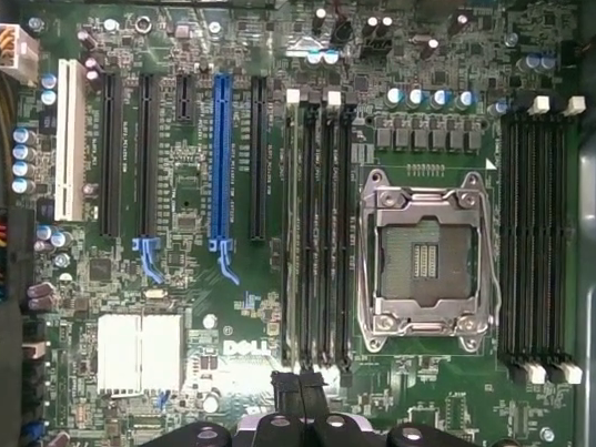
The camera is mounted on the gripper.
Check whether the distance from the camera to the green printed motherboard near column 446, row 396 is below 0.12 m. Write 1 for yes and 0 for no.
0

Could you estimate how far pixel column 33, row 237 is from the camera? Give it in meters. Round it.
0.23

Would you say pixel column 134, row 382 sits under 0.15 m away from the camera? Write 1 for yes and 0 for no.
0

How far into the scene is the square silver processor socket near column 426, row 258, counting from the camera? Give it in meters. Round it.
0.25

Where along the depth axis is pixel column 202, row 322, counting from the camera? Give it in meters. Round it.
0.24

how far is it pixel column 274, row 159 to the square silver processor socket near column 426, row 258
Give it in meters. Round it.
0.10

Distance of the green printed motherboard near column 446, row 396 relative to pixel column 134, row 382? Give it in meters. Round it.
0.18

